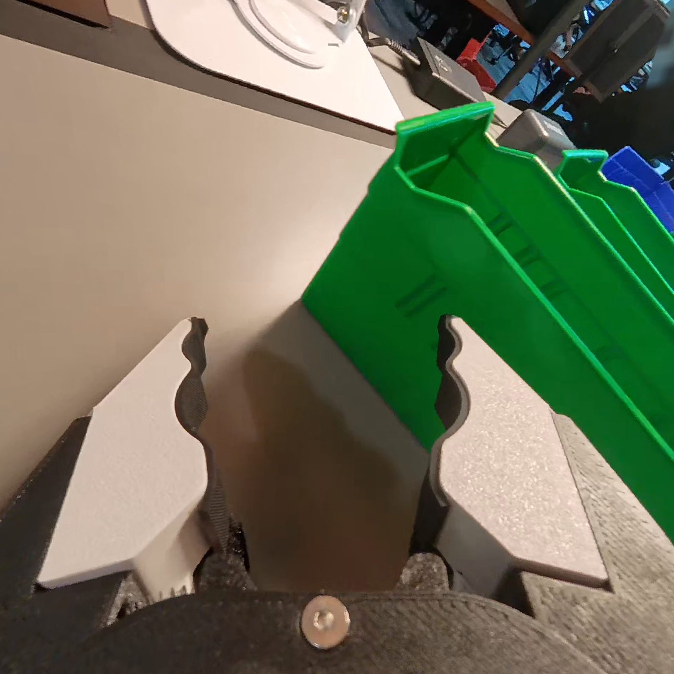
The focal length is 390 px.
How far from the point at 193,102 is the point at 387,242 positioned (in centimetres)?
16.8

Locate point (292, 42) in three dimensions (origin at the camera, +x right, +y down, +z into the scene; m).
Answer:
(-0.037, -0.230, 0.322)

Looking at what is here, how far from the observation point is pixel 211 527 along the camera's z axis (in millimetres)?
70

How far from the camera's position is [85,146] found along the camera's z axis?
7.30 inches

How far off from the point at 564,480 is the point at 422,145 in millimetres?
137

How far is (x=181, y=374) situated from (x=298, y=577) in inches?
3.90

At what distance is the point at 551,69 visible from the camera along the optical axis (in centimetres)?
424.5

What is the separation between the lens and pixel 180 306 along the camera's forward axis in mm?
174

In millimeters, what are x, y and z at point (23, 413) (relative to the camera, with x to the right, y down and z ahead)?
(-103, 26, 124)

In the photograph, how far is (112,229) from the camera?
173 mm

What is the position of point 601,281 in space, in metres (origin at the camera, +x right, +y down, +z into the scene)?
(0.137, -0.028, 0.213)

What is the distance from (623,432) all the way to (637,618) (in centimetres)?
10.5

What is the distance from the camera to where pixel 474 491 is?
0.071m

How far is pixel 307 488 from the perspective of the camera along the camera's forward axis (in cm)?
16.5

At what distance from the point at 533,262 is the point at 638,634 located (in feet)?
0.663

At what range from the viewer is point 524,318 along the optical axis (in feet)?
0.468

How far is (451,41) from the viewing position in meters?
2.178

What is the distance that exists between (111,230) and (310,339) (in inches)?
4.08
